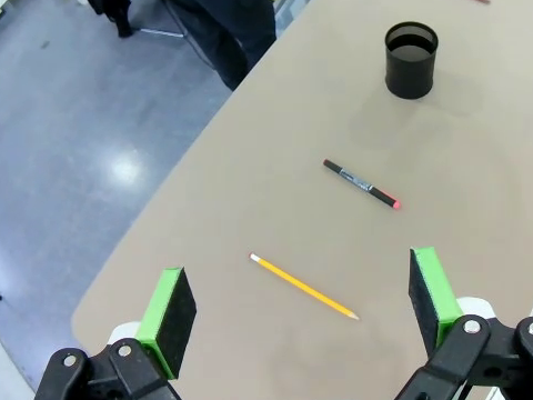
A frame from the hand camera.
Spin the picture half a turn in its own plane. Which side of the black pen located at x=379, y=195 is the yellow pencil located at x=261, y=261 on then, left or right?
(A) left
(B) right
B

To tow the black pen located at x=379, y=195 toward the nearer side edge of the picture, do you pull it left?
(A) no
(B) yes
A

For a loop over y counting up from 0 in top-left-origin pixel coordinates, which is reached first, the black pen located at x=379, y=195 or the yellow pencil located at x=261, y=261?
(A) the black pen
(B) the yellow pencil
A

